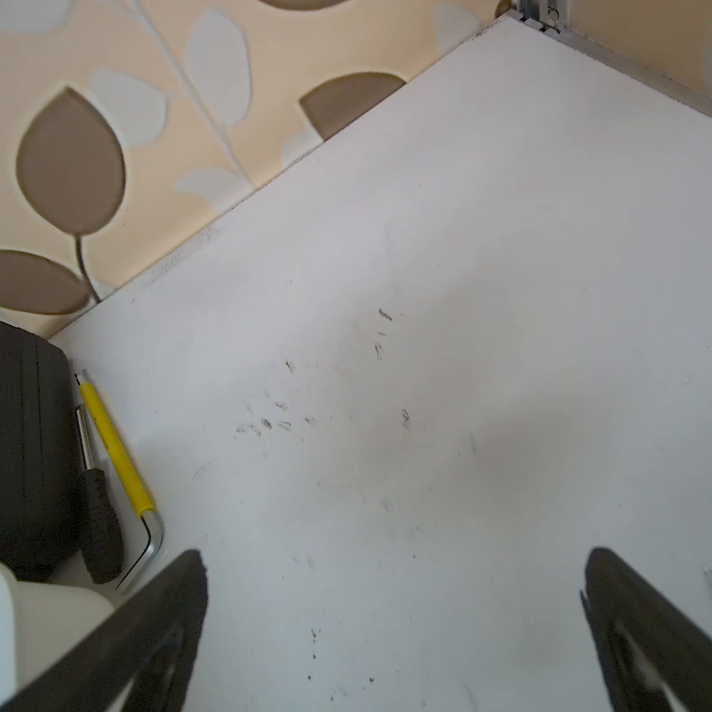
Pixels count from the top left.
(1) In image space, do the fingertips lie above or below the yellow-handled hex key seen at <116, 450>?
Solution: below
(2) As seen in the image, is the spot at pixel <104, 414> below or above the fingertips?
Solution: above
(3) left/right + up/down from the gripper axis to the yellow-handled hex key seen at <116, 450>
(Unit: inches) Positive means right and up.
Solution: -7.5, -3.6
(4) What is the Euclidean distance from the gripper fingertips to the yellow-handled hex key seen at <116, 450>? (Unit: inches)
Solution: 10.2
